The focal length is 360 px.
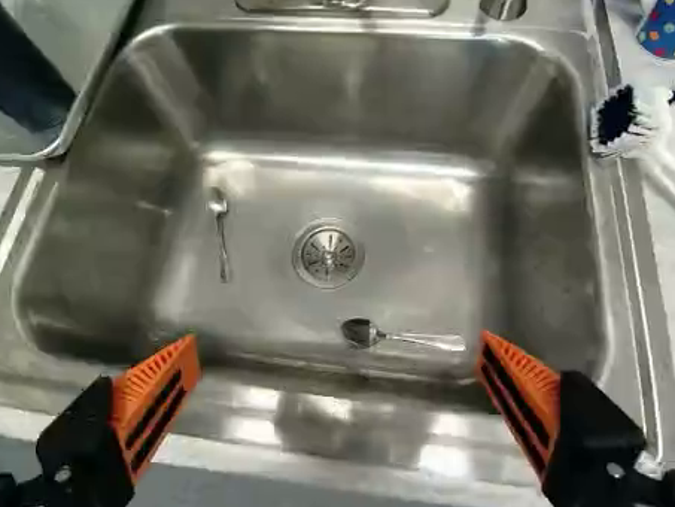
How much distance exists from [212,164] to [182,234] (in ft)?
0.425

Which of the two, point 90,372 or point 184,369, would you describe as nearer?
point 184,369

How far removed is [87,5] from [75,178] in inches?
10.13

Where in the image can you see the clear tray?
[93,11]

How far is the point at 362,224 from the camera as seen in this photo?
1.727ft

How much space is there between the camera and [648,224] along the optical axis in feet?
1.041

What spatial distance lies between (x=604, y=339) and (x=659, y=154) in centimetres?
17.1

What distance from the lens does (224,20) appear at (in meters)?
0.439

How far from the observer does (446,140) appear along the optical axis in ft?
1.760

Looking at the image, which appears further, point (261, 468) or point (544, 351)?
point (544, 351)

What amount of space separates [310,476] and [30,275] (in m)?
0.327

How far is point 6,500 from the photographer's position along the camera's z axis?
0.314 feet

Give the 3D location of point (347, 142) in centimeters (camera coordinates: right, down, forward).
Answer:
(1.6, -17.5, 56.6)

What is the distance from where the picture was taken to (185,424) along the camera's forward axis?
283mm

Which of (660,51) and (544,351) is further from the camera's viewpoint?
(660,51)

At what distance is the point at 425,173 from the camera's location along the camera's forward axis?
538 mm

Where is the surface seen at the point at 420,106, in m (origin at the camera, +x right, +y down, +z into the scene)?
(0.117, -0.205, 0.502)

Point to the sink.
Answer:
(145, 264)

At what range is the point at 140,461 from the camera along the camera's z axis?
5.06 inches
